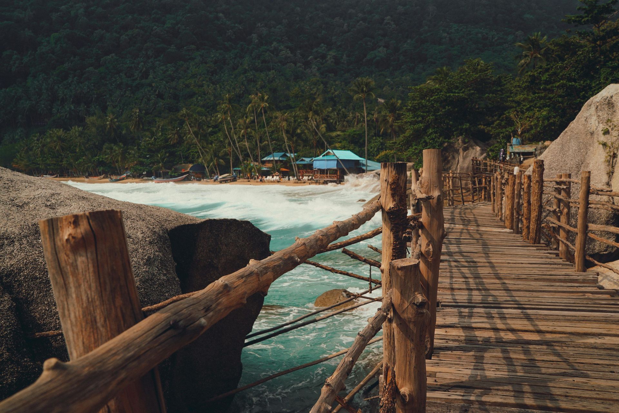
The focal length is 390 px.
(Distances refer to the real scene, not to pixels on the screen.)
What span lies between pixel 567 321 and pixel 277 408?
3.46 meters

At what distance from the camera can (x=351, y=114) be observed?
178ft

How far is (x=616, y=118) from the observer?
925 cm

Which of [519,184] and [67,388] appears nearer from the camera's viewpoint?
[67,388]

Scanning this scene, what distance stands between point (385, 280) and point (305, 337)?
5002 mm

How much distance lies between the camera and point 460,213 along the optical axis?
12.0 meters

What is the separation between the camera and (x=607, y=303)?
4117 mm

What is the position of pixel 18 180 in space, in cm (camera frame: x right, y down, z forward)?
(-258, -23, 347)

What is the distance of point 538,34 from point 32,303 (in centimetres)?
4254

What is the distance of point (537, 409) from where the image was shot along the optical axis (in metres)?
2.45

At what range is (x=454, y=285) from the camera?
491cm

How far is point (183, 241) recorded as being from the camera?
363 cm

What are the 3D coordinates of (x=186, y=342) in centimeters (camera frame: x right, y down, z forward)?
(-34, 38, 109)

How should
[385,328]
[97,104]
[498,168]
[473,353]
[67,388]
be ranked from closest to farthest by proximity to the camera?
[67,388]
[385,328]
[473,353]
[498,168]
[97,104]

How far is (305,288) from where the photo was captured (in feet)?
32.5

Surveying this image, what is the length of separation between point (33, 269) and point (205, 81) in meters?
81.4

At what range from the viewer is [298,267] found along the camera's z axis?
11.5 metres

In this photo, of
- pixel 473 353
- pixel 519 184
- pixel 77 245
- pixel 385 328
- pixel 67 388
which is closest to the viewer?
pixel 67 388

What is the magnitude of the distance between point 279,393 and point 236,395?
24.8 inches

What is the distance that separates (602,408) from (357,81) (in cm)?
3956

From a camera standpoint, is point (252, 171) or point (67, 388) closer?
point (67, 388)

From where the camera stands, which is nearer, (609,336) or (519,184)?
(609,336)

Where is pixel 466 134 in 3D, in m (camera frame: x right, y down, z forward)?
(9.60, -4.41, 23.97)
